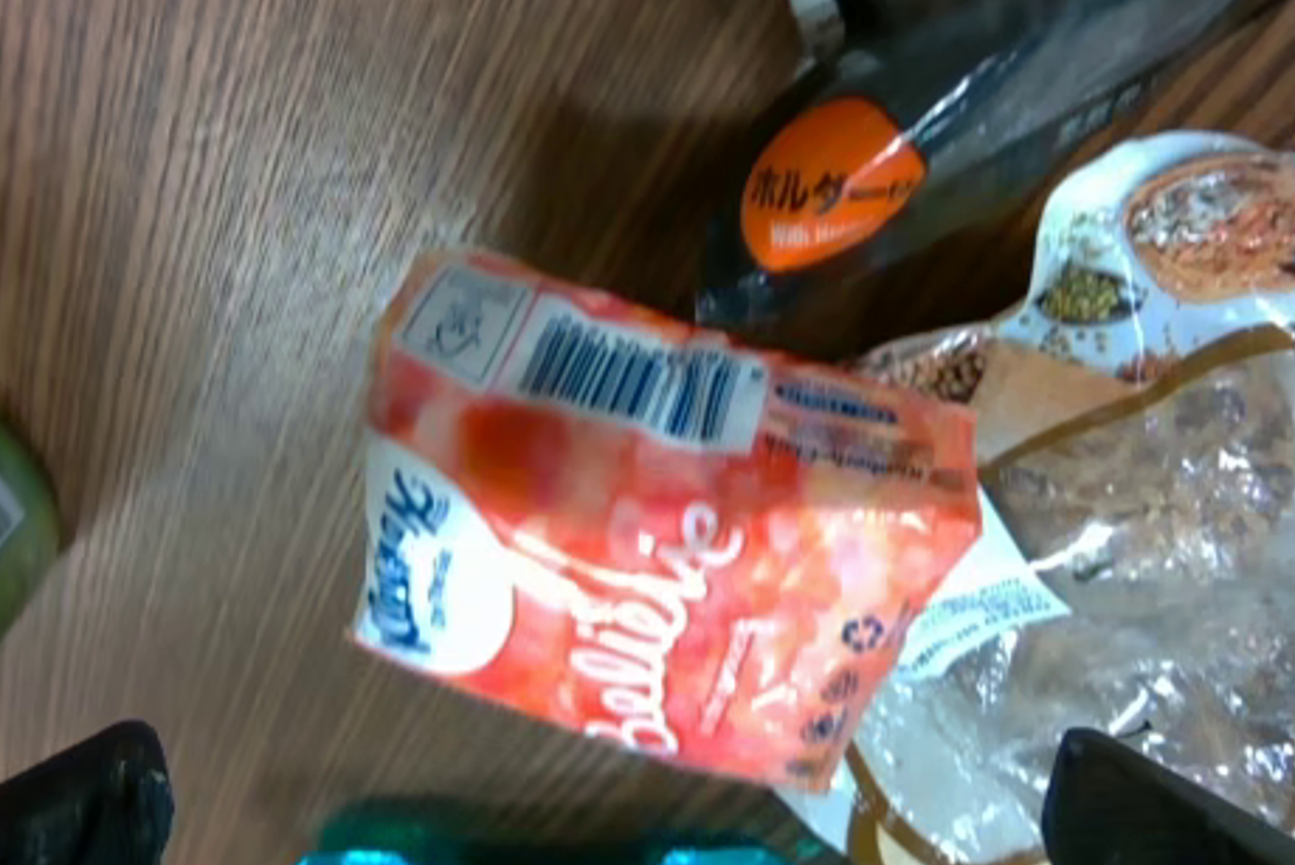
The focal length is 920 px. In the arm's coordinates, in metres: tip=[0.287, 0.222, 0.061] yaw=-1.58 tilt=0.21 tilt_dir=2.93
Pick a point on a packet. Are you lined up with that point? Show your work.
Packet: pixel (677, 508)
Where the gripper would land: (613, 650)
Offset right in the picture: about 0.007 m
Offset up in the picture: about 0.018 m
Picture right, in the arm's axes = (cos(yaw), sin(yaw)) = (cos(-1.58), sin(-1.58)) = (-0.009, -1.000)
Picture up, in the arm's axes = (-sin(yaw), cos(yaw)) = (1.000, -0.009)
Move = offset right * picture right + offset up * picture up = 0.007 * (-0.009, -1.000) + 0.018 * (1.000, -0.009) = (0.018, -0.007) m
Goal = tip + move = (0.287, 0.222) + (0.018, -0.007) = (0.305, 0.215) m
Length of the move = sqrt(0.018^2 + (-0.007)^2) = 0.019 m
Lined up (within 0.02 m)? 0.019 < 0.02, so yes
